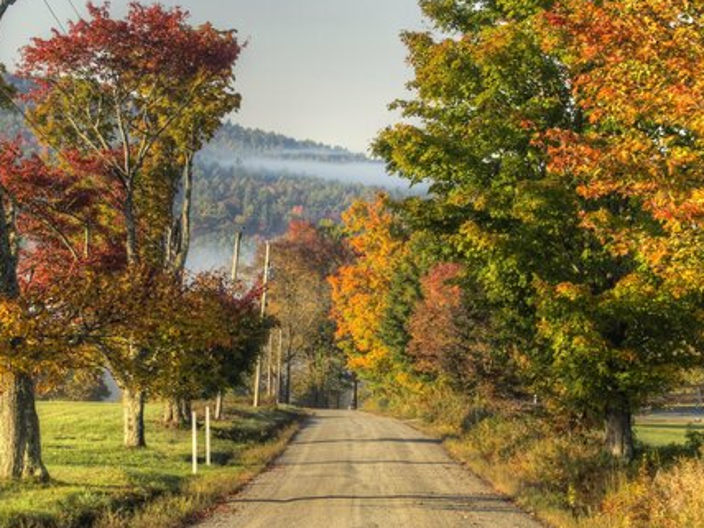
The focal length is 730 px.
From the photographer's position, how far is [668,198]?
920 cm

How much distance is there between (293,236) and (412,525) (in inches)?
2648

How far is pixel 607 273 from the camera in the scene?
1391 cm

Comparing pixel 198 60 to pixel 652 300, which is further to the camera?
pixel 198 60

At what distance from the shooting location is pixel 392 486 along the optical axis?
630 inches

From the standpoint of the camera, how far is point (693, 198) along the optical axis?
8781mm

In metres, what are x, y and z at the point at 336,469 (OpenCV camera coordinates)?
(-0.41, 5.41, 19.07)

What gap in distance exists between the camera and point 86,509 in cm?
1148

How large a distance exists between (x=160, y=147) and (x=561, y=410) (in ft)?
52.2

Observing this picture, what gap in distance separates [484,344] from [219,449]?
995 centimetres

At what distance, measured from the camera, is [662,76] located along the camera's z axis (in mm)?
9252

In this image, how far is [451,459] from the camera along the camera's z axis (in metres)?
21.3

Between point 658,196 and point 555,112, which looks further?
point 555,112

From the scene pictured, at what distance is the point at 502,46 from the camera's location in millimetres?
13801

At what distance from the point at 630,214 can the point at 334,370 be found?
6570 cm

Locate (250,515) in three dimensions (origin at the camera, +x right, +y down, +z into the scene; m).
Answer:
(-1.75, 4.35, 12.54)

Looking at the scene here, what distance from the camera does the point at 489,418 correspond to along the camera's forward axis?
27.3 meters

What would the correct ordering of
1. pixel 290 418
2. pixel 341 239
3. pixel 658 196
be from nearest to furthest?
pixel 658 196 → pixel 290 418 → pixel 341 239

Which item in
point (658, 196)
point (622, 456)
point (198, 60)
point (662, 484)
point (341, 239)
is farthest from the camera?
point (341, 239)

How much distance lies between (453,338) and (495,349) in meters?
5.59

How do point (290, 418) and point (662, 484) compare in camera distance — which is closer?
point (662, 484)

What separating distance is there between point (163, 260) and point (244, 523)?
1649 cm

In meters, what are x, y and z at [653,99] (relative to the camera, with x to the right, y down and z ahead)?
(3.89, -2.12, 9.34)
